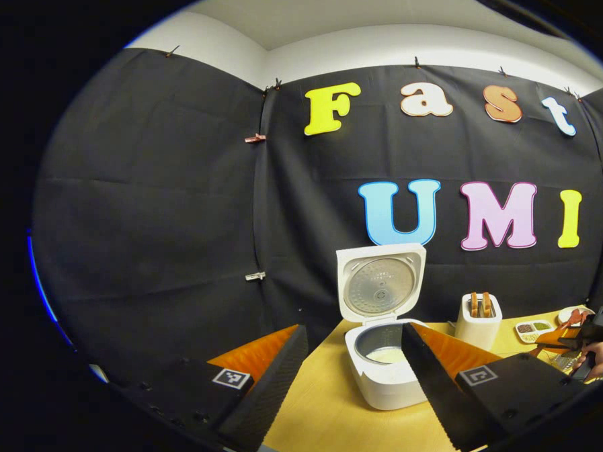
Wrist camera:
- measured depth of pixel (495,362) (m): 0.05
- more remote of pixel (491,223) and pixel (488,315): pixel (491,223)
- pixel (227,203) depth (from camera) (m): 0.90
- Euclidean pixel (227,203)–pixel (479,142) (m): 1.10
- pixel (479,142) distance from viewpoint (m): 0.58
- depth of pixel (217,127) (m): 0.83
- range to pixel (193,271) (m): 0.73
